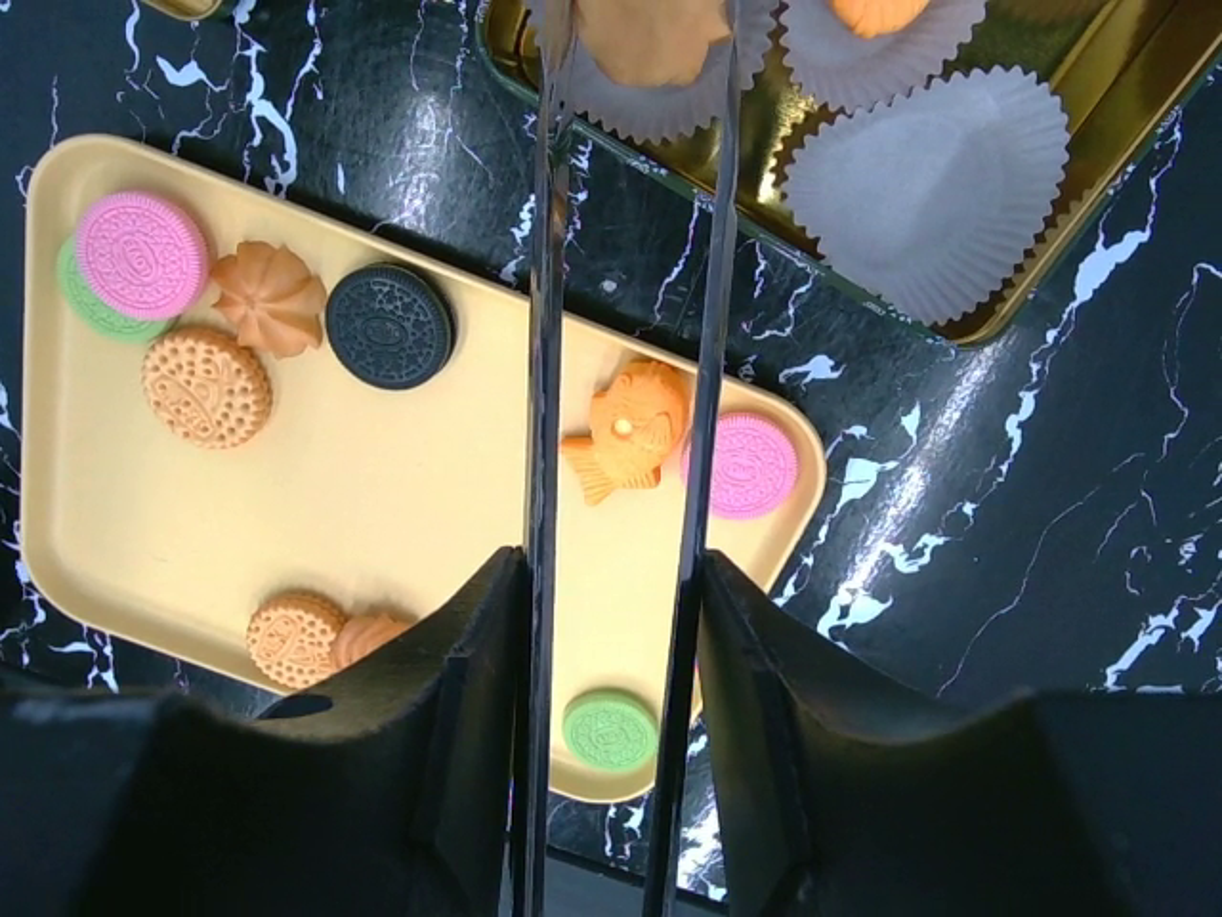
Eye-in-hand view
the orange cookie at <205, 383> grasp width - 4.8 cm.
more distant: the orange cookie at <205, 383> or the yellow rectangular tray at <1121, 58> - The orange cookie.
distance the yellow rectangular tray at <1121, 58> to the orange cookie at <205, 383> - 32.9 cm.
